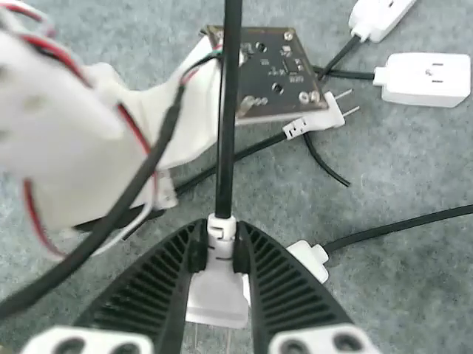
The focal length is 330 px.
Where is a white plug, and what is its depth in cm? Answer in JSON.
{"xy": [416, 79], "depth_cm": 22.2}
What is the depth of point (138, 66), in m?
0.267
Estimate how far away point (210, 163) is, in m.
0.239
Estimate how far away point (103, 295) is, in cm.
8.7
